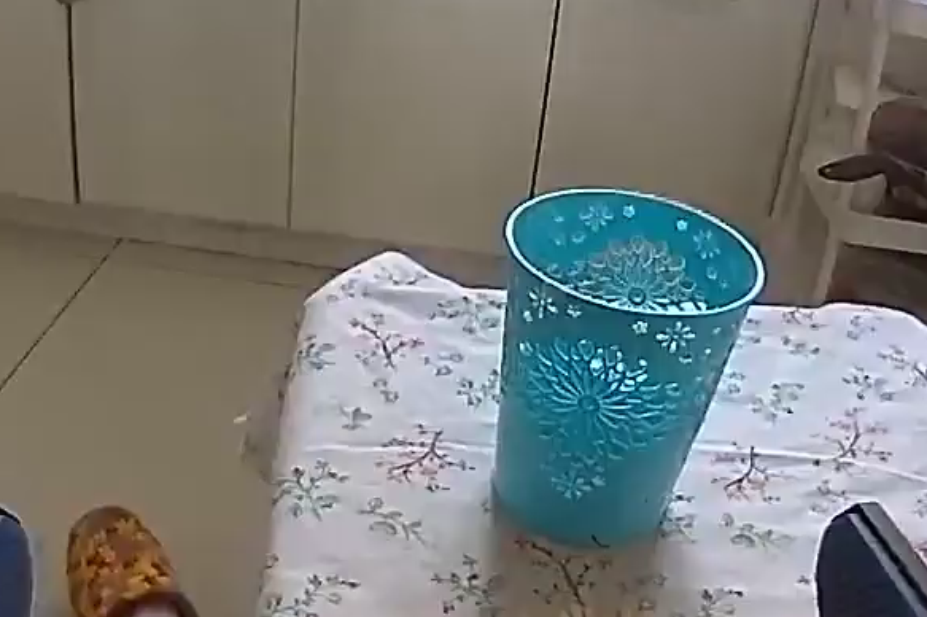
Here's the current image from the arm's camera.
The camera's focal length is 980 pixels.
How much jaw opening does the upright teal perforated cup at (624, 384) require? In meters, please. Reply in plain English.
To fit around the upright teal perforated cup at (624, 384), the fingers should spread 0.108 m.

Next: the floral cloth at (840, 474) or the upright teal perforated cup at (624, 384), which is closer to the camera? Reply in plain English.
Looking at the floral cloth at (840, 474) and the upright teal perforated cup at (624, 384), what sits nearer the lens is the upright teal perforated cup.

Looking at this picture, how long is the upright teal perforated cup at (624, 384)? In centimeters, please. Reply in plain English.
The maximum extent of the upright teal perforated cup at (624, 384) is roughly 19.2 cm.

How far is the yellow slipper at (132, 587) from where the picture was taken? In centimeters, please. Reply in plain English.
Seen from the camera, the yellow slipper at (132, 587) lies at a depth of 85.8 cm.

